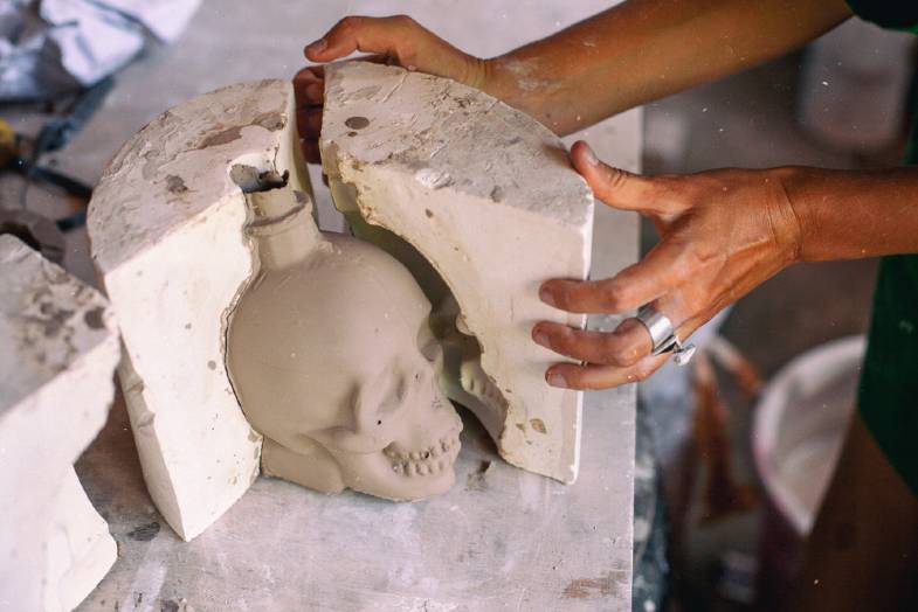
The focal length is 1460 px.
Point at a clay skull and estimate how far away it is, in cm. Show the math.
Location: (339, 362)
Opposite edges: (260, 194), (402, 498)
Span in the image = √((402 - 260)² + (498 - 194)²) = 336 px
Actual span ≈ 17.5 cm
Depth = focal length · actual span / span in the image = 1460 · 17.5 / 336 = 76.0 cm
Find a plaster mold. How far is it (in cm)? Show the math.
Location: (190, 287)
Opposite edges: (175, 529), (204, 95)
Span in the image = √((204 - 175)² + (529 - 95)²) = 435 px
Actual span ≈ 22.3 cm
Depth = focal length · actual span / span in the image = 1460 · 22.3 / 435 = 74.8 cm
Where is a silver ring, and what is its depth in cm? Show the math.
Location: (663, 335)
Opposite edges: (640, 307), (687, 362)
Span in the image = √((687 - 640)² + (362 - 307)²) = 72 px
Actual span ≈ 3.8 cm
Depth = focal length · actual span / span in the image = 1460 · 3.8 / 72 = 77.1 cm
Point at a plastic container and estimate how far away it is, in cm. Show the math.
Location: (801, 451)
Opposite edges: (766, 607), (827, 343)
Span in the image = √((827 - 766)² + (607 - 343)²) = 271 px
Actual span ≈ 24.2 cm
Depth = focal length · actual span / span in the image = 1460 · 24.2 / 271 = 130.4 cm
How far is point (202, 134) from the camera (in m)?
0.77
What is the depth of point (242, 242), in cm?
75.0
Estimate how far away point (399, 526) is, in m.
0.82
